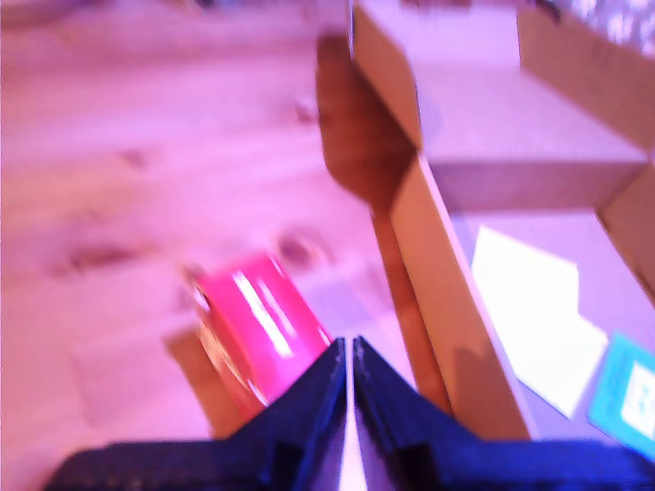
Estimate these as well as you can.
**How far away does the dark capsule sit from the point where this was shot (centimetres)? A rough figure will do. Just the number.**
Dark capsule not found

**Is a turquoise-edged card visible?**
Yes

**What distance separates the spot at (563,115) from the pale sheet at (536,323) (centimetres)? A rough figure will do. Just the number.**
19

